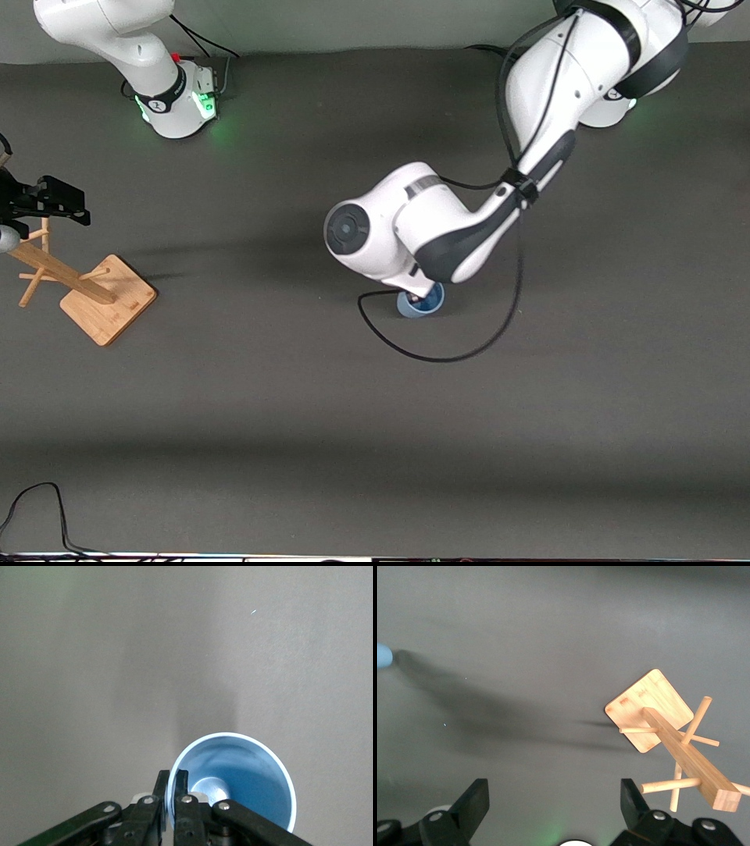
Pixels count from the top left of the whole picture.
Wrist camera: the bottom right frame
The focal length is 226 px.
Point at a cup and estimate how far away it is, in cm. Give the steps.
Pixel: (382, 656)
Edge pixels: (385, 645), (385, 667)
Size in the image = 667 - 645 = 22 px
Physical size ≈ 5.7 cm
Depth = focal length · physical size / size in the image = 226 · 5.7 / 22 = 58.6 cm
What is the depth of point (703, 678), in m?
0.531
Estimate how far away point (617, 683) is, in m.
0.553
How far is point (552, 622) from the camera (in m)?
0.534
